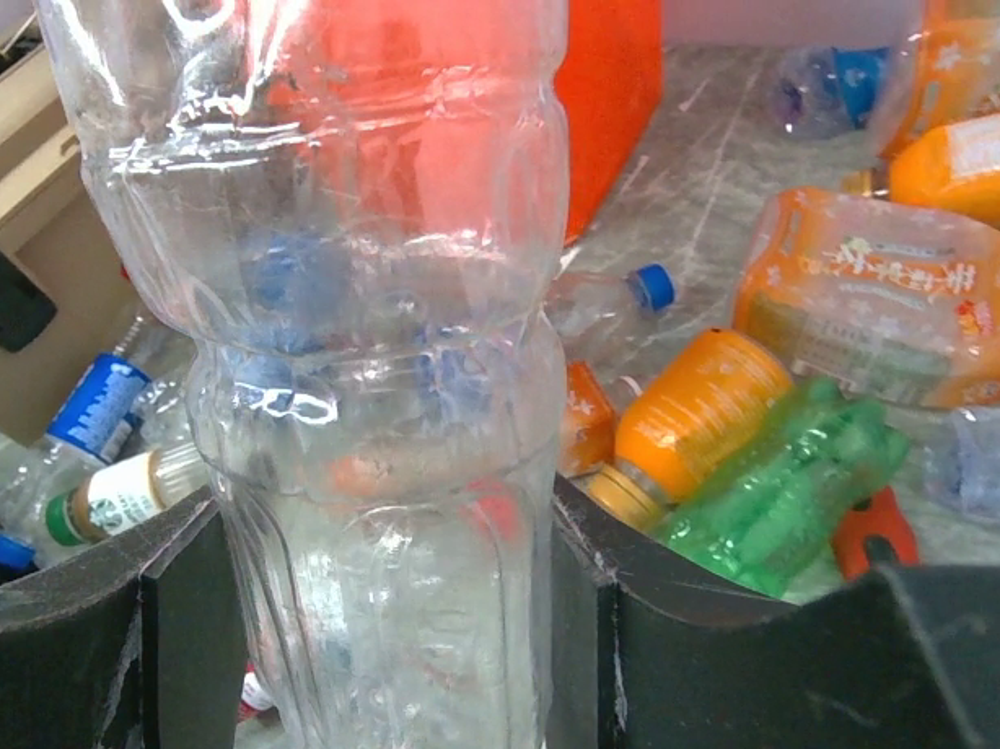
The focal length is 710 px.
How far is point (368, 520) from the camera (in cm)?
9.9
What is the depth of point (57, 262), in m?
0.55
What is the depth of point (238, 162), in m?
0.08
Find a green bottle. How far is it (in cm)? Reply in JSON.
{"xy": [751, 528], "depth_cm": 33.0}
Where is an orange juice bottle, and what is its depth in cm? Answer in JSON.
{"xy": [995, 166], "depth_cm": 39.0}
